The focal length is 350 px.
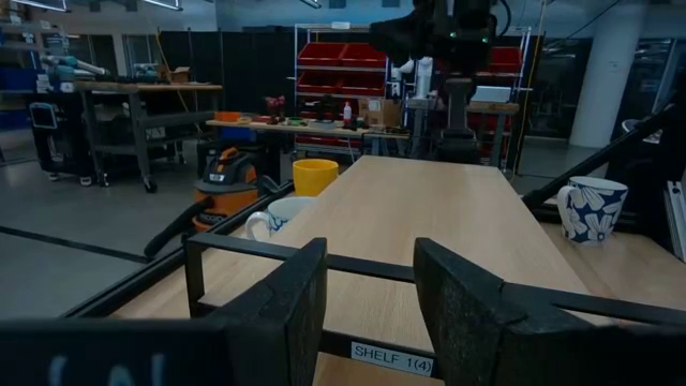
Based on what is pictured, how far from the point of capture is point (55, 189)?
3.514 m

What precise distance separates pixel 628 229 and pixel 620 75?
496.5 cm

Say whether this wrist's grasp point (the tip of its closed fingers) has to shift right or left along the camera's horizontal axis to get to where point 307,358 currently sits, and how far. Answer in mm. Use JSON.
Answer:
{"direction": "left", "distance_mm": 18}

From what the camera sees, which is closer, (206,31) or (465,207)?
(465,207)

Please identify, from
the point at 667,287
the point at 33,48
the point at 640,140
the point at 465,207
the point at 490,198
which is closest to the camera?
the point at 465,207

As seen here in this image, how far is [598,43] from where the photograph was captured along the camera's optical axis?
14.215ft

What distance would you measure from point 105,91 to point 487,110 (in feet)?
11.454

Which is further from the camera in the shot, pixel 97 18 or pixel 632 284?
pixel 97 18

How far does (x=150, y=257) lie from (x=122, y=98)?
7.354 ft

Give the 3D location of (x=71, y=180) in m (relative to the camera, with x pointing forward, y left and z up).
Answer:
(3.790, 3.028, 0.166)

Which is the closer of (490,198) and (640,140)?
(490,198)

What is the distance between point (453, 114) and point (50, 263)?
268.3 centimetres

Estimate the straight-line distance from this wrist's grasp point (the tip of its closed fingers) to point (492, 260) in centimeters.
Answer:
13.8

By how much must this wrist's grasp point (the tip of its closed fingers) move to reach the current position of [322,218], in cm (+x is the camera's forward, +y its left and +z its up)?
(17.1, 2.9, 0.1)

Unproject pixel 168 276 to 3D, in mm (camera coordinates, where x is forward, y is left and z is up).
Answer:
(477, 244, -111)

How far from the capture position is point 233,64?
4.480 meters

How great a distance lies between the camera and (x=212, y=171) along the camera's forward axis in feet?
7.730

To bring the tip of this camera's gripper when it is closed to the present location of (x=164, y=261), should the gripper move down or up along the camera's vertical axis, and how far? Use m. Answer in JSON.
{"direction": "down", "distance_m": 0.073}

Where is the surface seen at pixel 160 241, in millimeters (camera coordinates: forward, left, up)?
(2290, 1230, -305)

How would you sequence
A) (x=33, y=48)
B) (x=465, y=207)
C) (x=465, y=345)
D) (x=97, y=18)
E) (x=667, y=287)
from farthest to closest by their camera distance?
(x=97, y=18) → (x=33, y=48) → (x=667, y=287) → (x=465, y=207) → (x=465, y=345)

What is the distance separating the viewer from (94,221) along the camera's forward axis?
2846mm

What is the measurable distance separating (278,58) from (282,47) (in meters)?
0.146

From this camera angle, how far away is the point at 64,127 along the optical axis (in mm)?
3548

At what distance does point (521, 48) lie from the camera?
3465mm

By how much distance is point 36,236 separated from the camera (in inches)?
99.93

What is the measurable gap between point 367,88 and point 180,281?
3979 mm

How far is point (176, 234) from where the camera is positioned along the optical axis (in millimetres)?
2314
